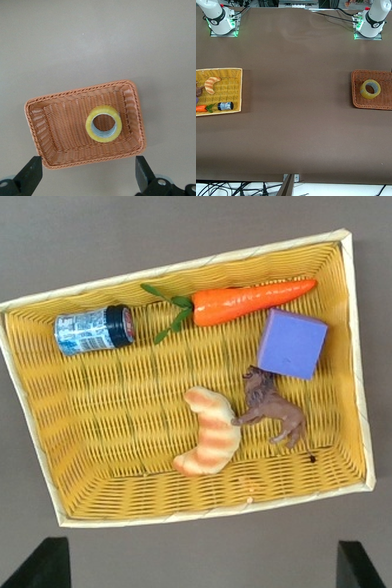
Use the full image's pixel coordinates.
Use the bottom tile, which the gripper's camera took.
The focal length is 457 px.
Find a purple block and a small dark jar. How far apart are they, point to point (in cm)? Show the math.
Purple block: pixel (290, 343), depth ≈ 48.7 cm
Small dark jar: pixel (91, 328), depth ≈ 50.2 cm
Difference across the image ≈ 21.8 cm
Depth difference = 50.2 - 48.7 = 1.5 cm
Distance = sqrt(difference across the image^2 + depth difference^2) = sqrt(21.8^2 + 1.5^2) = 21.9 cm
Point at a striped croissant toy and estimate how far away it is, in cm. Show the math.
Location: (207, 431)
Edge pixels: (202, 475), (217, 392)
Span in pixels = sqrt((217 - 202)^2 + (475 - 392)^2) = 84 px
Actual span ≈ 10.6 cm
Depth = focal length * actual span / span in pixels = 457 * 10.6 / 84 = 57.7 cm
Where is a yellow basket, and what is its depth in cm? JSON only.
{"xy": [37, 408], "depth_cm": 53.5}
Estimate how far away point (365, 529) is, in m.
0.61
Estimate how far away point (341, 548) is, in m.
0.14
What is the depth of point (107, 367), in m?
0.56
